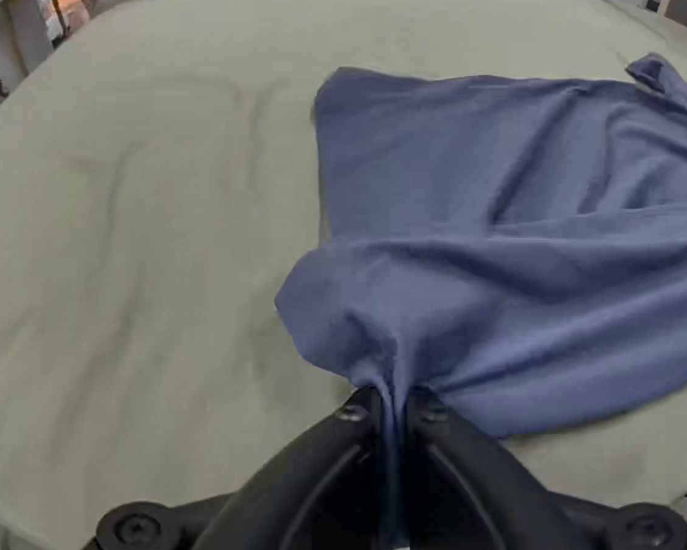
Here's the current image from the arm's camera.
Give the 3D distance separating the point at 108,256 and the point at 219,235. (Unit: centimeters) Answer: About 9.0 cm
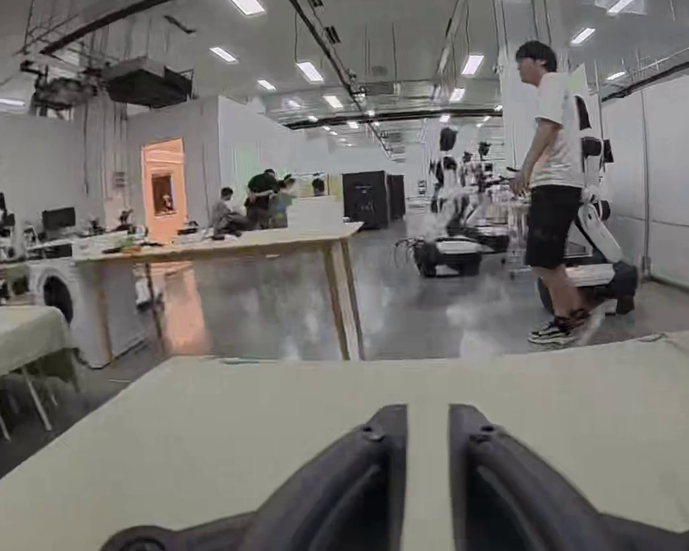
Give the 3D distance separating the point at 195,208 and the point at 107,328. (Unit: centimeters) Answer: About 501.0 cm
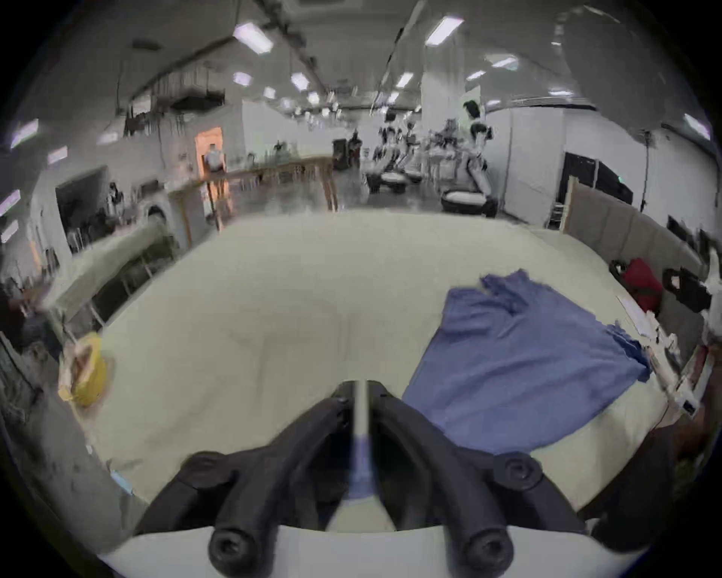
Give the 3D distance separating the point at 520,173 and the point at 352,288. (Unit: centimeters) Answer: About 353.6 cm
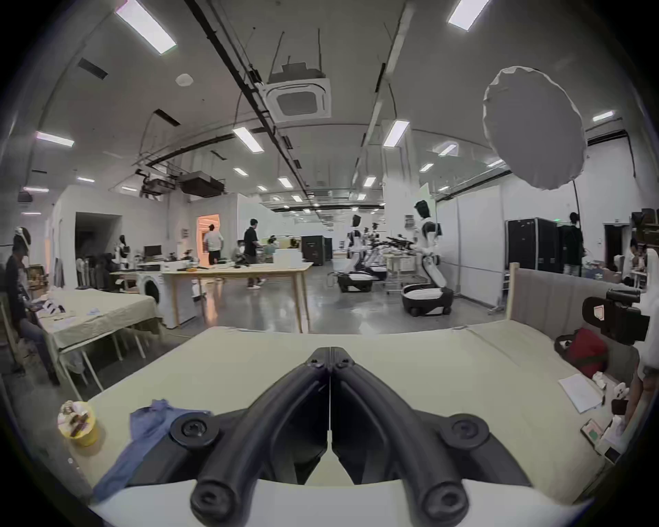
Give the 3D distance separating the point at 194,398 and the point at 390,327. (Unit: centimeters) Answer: About 207.0 cm
